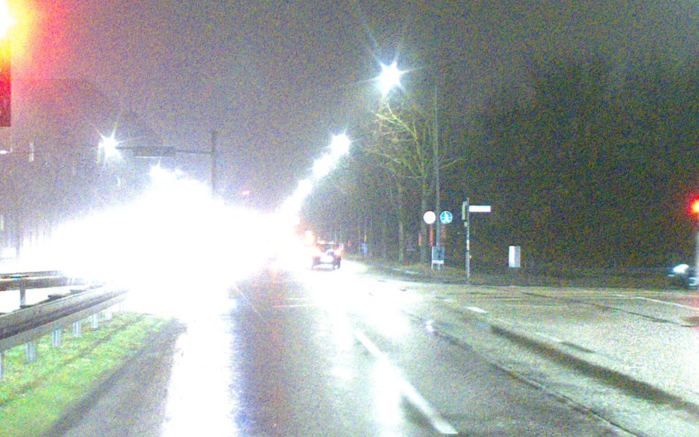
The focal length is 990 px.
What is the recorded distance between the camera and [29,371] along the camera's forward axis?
9.86m

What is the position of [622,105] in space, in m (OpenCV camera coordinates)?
(15.16, -5.93, 56.06)

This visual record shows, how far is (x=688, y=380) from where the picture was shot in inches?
456

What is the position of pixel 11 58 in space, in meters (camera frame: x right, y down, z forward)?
(-2.93, -1.33, 8.49)

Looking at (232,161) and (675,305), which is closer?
(675,305)

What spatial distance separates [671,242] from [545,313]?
32721 millimetres

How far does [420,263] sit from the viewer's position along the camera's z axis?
58202mm

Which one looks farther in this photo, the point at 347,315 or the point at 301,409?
the point at 347,315

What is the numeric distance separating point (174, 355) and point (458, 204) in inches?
1342

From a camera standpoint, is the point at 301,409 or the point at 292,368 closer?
the point at 301,409

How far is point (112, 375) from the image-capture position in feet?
34.6

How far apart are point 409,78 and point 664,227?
16441mm

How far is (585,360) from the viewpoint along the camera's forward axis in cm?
1325

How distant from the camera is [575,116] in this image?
7127 centimetres

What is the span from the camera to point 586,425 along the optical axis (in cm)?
885

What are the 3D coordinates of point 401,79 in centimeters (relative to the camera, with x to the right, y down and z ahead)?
(309, -789, 5948)

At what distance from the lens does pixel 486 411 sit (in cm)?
948

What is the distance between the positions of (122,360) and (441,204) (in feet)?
139

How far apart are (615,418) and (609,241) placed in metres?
45.7

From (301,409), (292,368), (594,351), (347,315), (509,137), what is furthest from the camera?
(509,137)

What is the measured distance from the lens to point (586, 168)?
64753mm

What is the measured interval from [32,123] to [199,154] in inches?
1455

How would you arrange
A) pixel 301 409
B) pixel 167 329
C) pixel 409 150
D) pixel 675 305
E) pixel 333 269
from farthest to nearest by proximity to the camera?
1. pixel 333 269
2. pixel 409 150
3. pixel 675 305
4. pixel 167 329
5. pixel 301 409
